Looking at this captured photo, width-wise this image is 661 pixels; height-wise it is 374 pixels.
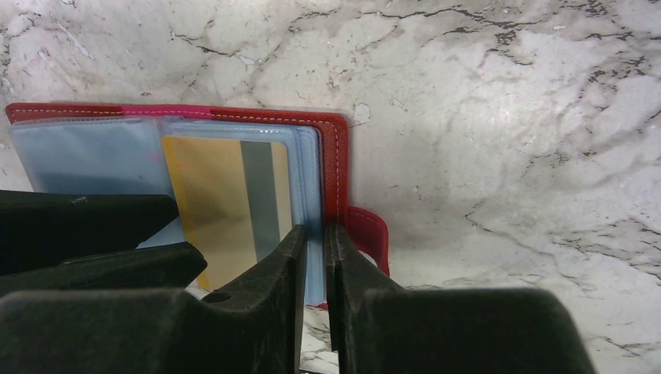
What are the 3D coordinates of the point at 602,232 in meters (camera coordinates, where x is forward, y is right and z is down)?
(0.125, 0.101, 0.016)

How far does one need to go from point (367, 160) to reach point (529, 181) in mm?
60

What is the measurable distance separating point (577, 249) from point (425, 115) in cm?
8.1

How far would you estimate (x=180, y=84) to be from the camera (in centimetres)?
14.2

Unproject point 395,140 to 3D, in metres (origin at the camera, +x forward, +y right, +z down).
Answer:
(0.130, 0.024, -0.019)

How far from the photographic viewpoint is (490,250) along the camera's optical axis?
141 millimetres

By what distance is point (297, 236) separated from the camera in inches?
4.86

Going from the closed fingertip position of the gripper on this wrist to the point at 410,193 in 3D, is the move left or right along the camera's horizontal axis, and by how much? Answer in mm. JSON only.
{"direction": "right", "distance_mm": 38}

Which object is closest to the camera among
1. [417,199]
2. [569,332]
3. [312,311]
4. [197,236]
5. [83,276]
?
[569,332]

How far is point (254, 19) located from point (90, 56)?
8.3 centimetres

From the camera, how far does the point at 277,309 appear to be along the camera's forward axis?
0.214 feet

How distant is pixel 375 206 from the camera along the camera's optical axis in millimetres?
145

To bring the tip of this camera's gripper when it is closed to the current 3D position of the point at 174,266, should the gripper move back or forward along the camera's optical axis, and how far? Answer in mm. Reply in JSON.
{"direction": "back", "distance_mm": 25}

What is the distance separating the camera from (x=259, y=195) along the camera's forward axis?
5.75 inches

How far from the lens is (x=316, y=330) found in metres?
0.194

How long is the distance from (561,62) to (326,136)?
81mm

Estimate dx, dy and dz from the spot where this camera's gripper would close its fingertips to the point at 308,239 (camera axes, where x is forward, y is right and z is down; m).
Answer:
(0.003, -0.004, 0.004)

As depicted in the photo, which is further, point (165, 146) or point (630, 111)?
point (165, 146)

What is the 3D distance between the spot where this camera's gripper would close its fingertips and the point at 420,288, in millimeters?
60

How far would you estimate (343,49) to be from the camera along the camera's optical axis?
4.69 inches

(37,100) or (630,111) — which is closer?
(630,111)

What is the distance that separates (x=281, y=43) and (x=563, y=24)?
0.091 m

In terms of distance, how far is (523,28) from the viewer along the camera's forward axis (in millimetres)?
103

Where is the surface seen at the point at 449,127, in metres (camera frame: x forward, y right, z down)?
(0.122, 0.042, -0.022)

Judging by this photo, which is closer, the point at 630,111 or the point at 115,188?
the point at 630,111

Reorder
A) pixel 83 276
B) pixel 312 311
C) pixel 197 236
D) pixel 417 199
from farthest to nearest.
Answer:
pixel 312 311
pixel 197 236
pixel 417 199
pixel 83 276

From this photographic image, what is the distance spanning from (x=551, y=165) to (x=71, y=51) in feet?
0.667
